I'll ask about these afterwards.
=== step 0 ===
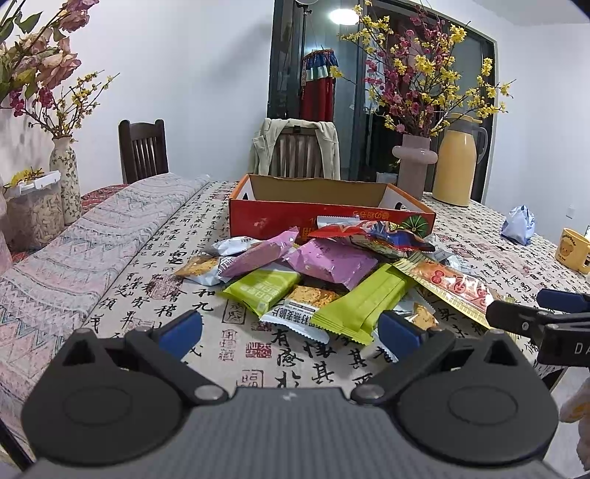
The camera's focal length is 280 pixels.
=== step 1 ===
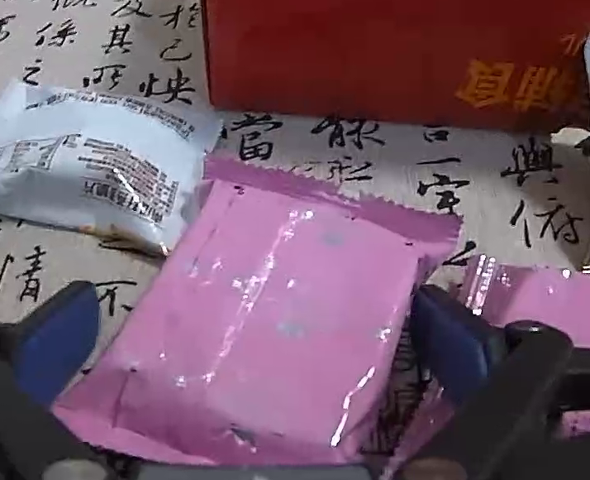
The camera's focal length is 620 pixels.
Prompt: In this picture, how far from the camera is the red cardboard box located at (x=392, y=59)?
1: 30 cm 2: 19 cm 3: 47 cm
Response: 2: 19 cm

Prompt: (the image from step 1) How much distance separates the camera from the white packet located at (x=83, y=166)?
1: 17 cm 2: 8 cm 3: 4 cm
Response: 1: 17 cm

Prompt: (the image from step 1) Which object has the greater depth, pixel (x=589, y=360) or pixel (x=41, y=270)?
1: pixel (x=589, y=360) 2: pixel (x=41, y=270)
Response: 2: pixel (x=41, y=270)

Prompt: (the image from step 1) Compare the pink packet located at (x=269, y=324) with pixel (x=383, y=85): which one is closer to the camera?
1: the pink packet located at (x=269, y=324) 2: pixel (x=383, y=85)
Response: 1: the pink packet located at (x=269, y=324)

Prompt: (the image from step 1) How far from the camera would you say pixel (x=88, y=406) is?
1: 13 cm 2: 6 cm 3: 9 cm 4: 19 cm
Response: 1: 13 cm

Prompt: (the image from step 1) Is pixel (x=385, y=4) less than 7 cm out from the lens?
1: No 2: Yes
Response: 1: No

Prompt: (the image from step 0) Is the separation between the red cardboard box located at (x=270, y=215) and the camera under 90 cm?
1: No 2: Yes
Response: 2: Yes

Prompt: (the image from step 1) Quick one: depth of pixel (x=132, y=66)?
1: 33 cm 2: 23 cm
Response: 2: 23 cm

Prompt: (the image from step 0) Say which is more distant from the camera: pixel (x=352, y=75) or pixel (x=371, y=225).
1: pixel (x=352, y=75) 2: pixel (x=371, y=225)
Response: 1: pixel (x=352, y=75)

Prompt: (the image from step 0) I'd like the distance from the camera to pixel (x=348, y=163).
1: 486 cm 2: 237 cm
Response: 2: 237 cm

